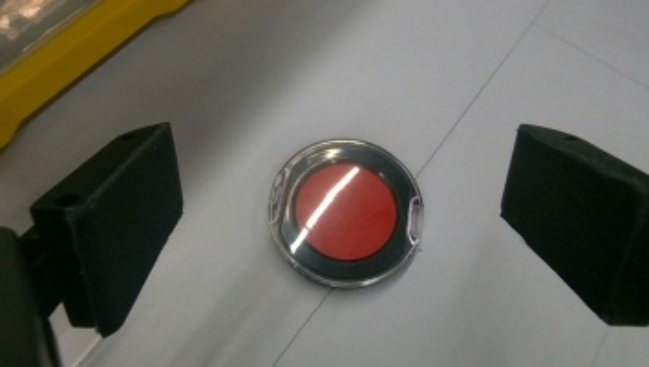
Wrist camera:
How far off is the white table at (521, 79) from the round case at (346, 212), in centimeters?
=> roughly 11.7cm
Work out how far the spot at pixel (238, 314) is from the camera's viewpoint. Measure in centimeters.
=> Around 14.8cm.
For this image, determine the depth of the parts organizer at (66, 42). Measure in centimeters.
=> Its depth is about 16.2cm.
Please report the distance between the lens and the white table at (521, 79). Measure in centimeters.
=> The camera is 19.9cm from the white table at (521, 79).
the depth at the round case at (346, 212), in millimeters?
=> 159mm or so.
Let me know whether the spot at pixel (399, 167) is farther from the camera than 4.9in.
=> yep
